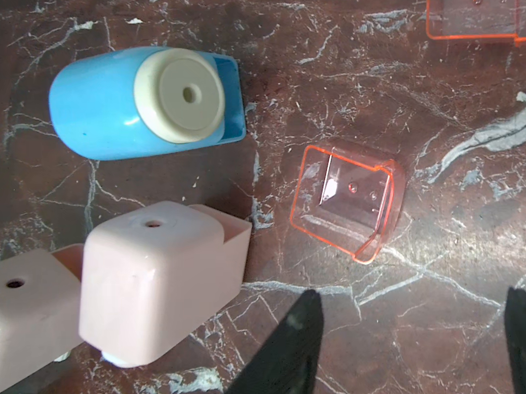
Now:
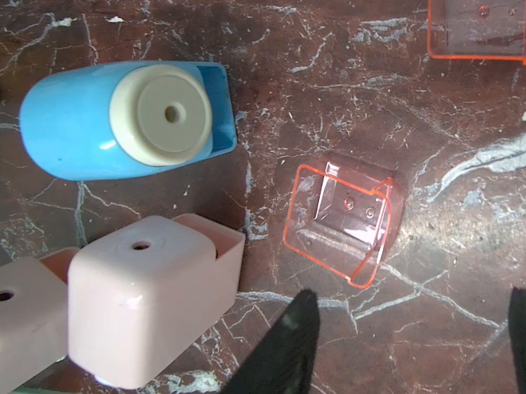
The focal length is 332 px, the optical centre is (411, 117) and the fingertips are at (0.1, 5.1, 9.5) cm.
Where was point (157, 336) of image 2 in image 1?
[167, 309]
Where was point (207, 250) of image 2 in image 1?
[217, 231]
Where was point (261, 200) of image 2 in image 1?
[268, 188]
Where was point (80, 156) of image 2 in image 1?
[104, 132]
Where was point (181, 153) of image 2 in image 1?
[198, 130]
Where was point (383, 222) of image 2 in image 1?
[386, 204]
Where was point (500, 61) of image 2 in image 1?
[494, 43]
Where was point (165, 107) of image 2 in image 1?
[184, 87]
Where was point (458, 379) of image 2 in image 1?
[461, 363]
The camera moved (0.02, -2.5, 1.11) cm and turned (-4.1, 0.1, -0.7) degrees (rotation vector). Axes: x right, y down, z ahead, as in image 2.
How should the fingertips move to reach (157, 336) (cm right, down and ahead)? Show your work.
Same point in image 1: (167, 309)
Lens distortion: small
Corrected for the turn = (167, 309) rotated by (4.1, -0.1, 0.7) degrees = (173, 276)
Parallax in y = 276 - 336 = -60 px
Pixels from centre = 276 - 117 = 159 px
Depth = (focal length · move down - pixels from centre · move ahead) / parallax = (332 · (-2.5) - 159 · 1.11) / (-60) = (-830 - 176.49) / (-60) = -1006.49 / (-60) = 16.8 cm
Right of the camera ≈ -12.9 cm
Down from the camera ≈ 10.4 cm
Offset = (right, down, depth) - fingertips = (-12.9, 10.4, 16.8) - (0.1, 5.1, 9.5) = (-13.0, 5.3, 7.3) cm
Between the fingers? no
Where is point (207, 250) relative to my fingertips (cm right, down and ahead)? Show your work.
Same point in image 1: (217, 231)
Lens distortion: small
Corrected for the turn = (217, 231) rotated by (4.1, -0.1, 0.7) degrees = (219, 203)
Parallax in y = 203 - 250 = -47 px
Pixels from centre = 203 - 117 = 86 px
Depth = (focal length · move down - pixels from centre · move ahead) / parallax = (332 · (-2.5) - 86 · 1.11) / (-47) = (-830 - 95.46) / (-47) = -925.46 / (-47) = 19.7 cm
Right of the camera ≈ -12.1 cm
Down from the camera ≈ 7.4 cm
Offset = (right, down, depth) - fingertips = (-12.1, 7.4, 19.7) - (0.1, 5.1, 9.5) = (-12.2, 2.3, 10.2) cm
Between the fingers? no
